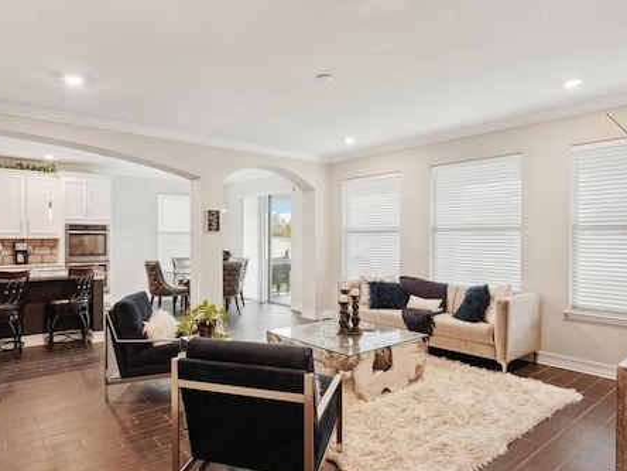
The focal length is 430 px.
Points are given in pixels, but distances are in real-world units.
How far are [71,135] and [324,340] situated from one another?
11.9 feet

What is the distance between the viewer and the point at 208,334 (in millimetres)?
3559

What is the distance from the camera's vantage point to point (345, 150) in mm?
6898

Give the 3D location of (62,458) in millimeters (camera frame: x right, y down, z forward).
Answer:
(-1675, 1488, 2688)

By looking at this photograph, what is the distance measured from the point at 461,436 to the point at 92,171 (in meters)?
7.56

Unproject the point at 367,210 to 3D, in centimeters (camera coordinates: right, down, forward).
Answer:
(86, -41, 703)

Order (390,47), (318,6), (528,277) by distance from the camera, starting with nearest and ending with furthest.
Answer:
1. (318,6)
2. (390,47)
3. (528,277)

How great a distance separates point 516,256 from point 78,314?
5.72 m

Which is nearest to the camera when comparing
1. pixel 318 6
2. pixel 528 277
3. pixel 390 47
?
pixel 318 6

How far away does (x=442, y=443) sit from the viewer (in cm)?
302

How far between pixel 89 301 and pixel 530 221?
5774 mm

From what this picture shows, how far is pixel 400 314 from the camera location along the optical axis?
5.43m

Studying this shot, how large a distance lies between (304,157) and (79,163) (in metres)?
4.25

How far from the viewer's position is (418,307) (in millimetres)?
5545

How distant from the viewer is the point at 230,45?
3.13 meters

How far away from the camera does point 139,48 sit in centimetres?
312

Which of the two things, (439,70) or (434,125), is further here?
(434,125)

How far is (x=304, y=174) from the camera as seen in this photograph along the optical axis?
7.15 m

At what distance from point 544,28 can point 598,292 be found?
298cm

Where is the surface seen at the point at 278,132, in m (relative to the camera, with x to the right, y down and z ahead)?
(-0.47, -1.35, 5.61)

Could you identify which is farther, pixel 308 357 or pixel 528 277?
pixel 528 277

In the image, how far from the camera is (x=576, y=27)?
3.08 m

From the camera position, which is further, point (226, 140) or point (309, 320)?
point (309, 320)
